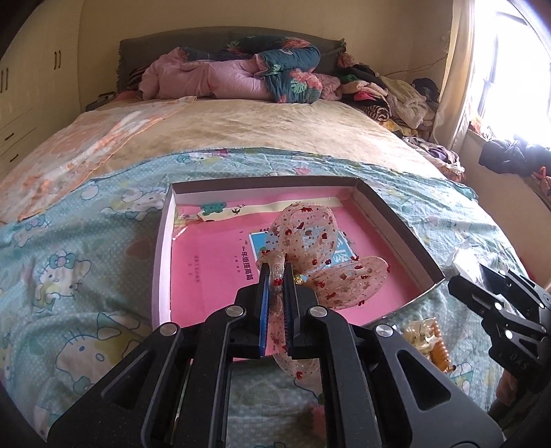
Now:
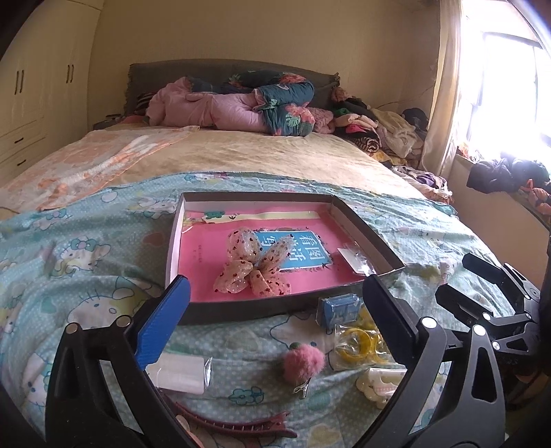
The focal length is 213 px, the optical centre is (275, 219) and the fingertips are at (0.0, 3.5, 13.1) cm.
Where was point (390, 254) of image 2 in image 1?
[423, 254]
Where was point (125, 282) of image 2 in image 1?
[107, 320]
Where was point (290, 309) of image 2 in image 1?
[317, 349]
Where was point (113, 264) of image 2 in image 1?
[93, 292]
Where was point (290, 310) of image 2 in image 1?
[315, 352]
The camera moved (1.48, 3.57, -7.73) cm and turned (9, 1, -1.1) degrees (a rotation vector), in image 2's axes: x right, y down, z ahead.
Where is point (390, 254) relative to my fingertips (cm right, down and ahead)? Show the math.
In image 1: (423, 254)
Lens distortion: too large to triangulate
Depth by eye ≈ 28.5 cm
Right of the camera ≈ 17.5 cm
Down from the camera ≈ 5.3 cm
From the fingertips = (right, down, depth) − fingertips = (17.5, 5.3, 28.5) − (0.0, 3.5, 13.1) = (17.5, 1.8, 15.4) cm
Between the fingers? no
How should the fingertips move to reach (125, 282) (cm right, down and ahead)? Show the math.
In image 1: (107, 320)
Lens distortion: too large to triangulate
Depth by eye ≈ 19.1 cm
Right of the camera ≈ -17.1 cm
Down from the camera ≈ 7.2 cm
From the fingertips = (right, down, depth) − fingertips = (-17.1, 7.2, 19.1) − (0.0, 3.5, 13.1) = (-17.1, 3.7, 6.0) cm
Between the fingers? no
